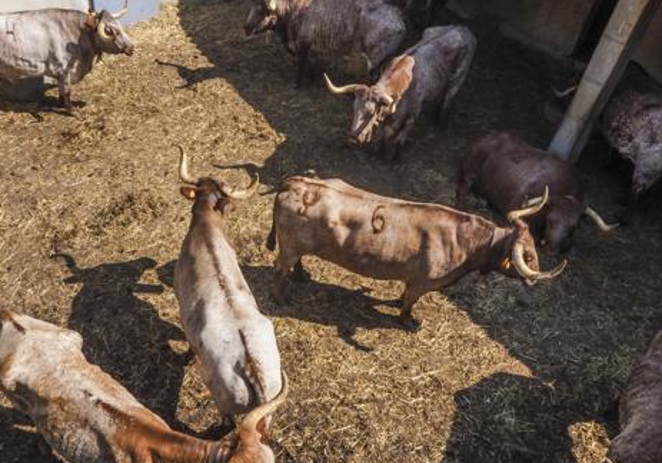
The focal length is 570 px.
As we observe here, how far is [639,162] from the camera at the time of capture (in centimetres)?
916

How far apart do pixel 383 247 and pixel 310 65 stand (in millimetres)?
6202

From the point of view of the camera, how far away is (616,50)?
8.62 meters

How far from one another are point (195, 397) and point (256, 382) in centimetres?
149

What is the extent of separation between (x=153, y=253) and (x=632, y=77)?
8.29 m

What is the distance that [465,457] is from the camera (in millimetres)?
6150

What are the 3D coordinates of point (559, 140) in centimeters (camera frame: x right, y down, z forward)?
(382, -152, 977)

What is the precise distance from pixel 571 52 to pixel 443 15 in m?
3.24

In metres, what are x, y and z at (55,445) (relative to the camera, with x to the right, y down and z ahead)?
(-2.48, 1.92, 4.94)

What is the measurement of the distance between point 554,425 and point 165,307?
4.80 metres

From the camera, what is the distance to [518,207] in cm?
837

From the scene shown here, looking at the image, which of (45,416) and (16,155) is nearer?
(45,416)

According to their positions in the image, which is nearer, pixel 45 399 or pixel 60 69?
pixel 45 399

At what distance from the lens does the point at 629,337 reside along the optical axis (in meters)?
7.69

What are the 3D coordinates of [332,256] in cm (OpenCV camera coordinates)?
(1, 31, 698)

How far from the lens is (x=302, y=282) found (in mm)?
7743

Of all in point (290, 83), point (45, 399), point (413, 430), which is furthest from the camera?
point (290, 83)

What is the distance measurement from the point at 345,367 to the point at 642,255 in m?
5.19

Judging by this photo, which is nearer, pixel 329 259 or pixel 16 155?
pixel 329 259

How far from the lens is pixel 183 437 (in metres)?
4.67

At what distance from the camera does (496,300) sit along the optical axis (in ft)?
25.9

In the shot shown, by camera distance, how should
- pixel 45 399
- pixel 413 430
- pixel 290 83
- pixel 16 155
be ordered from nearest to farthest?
pixel 45 399, pixel 413 430, pixel 16 155, pixel 290 83

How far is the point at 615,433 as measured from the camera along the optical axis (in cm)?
661
